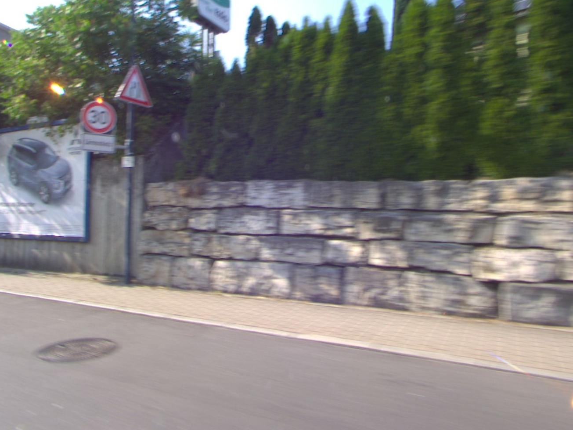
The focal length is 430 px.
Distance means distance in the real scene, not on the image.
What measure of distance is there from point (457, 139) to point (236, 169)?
3940mm

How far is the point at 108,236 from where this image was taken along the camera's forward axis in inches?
368

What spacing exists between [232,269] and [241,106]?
312 centimetres

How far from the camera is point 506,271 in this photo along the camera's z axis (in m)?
5.82

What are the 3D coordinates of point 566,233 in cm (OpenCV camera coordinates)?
(362, 22, 572)

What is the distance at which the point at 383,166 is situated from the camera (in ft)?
23.2

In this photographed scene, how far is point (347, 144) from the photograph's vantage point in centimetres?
740

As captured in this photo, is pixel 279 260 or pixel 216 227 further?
pixel 216 227

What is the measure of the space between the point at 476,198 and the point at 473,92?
1598 mm

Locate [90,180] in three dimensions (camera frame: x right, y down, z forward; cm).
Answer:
(-447, -76, 962)

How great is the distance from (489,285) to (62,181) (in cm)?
918

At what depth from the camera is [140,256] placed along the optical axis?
8.96 metres

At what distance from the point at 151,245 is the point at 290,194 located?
3.14 m

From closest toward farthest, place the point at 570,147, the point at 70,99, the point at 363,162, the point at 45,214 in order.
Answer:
the point at 570,147 < the point at 363,162 < the point at 70,99 < the point at 45,214

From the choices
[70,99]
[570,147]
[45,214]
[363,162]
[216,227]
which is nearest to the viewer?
[570,147]

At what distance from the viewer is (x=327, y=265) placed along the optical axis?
7.11m

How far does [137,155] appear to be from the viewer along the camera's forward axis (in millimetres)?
8932

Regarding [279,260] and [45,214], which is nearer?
[279,260]

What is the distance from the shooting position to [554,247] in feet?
19.0

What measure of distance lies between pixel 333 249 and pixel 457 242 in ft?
6.00

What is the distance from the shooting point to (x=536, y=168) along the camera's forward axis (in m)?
6.19

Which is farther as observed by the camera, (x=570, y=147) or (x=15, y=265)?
(x=15, y=265)

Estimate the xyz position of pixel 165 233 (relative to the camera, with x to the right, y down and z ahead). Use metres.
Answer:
(-2.43, 0.35, 8.59)
